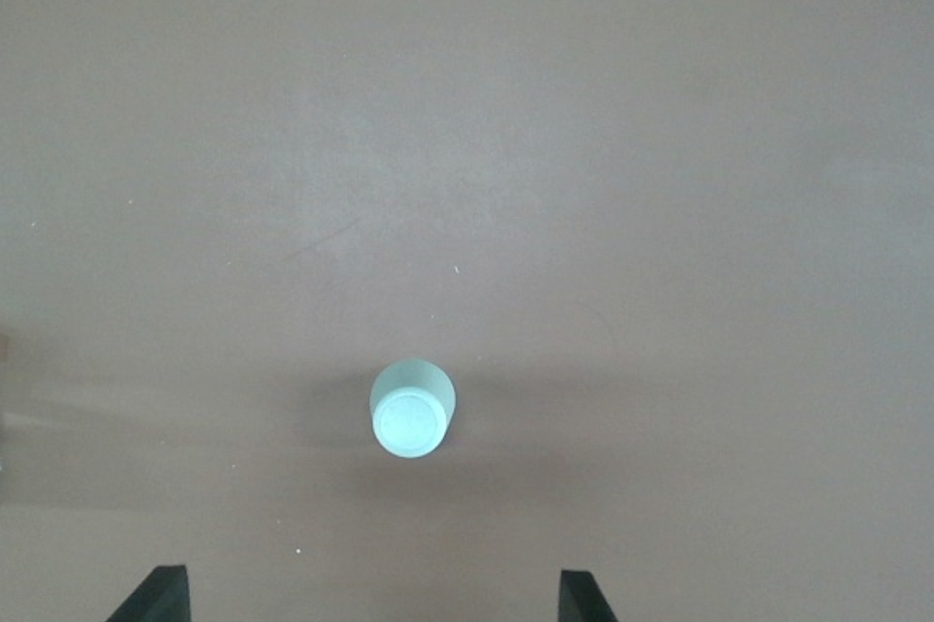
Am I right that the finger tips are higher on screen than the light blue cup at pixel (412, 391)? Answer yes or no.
No.
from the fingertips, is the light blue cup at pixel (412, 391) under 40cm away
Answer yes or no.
Yes.
